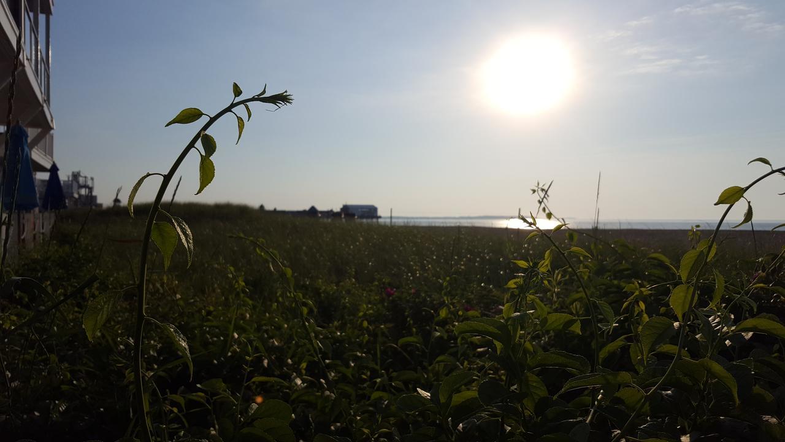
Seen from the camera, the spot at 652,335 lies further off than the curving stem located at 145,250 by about 19.8 cm.
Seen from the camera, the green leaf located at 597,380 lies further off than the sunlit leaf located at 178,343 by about 12.6 cm.
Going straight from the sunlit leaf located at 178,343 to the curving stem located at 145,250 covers 12.1 cm.
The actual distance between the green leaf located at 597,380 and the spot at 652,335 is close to 10.5 cm.
